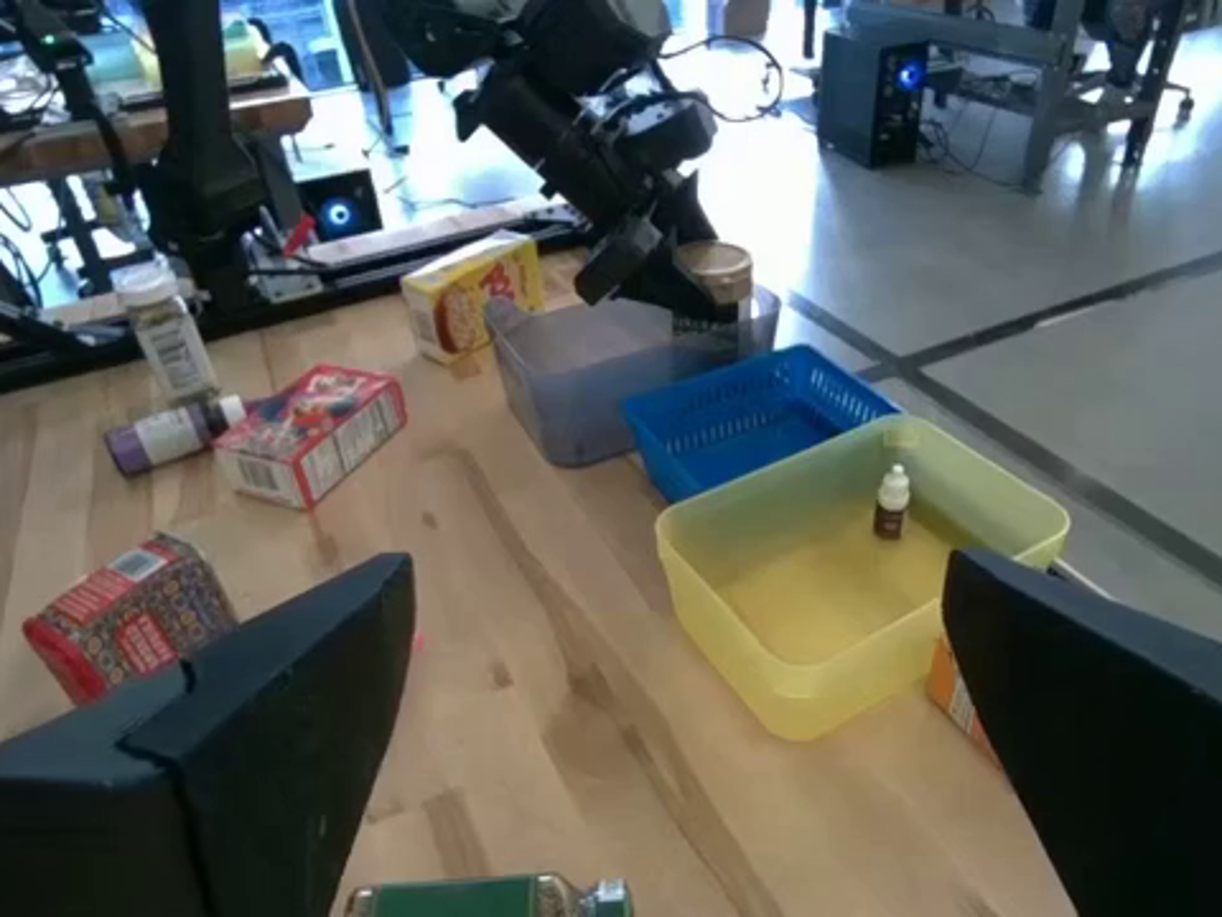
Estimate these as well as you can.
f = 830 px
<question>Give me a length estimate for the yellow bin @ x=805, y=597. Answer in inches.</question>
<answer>7.6 inches.</answer>
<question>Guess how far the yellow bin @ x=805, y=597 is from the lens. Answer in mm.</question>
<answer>471 millimetres.</answer>
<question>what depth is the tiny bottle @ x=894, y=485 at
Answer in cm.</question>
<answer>48.4 centimetres.</answer>
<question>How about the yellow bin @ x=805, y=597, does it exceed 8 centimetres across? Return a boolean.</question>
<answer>True</answer>
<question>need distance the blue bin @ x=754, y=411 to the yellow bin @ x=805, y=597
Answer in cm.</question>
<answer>16.5 centimetres.</answer>
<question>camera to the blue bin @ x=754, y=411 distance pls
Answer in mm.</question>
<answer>592 millimetres.</answer>
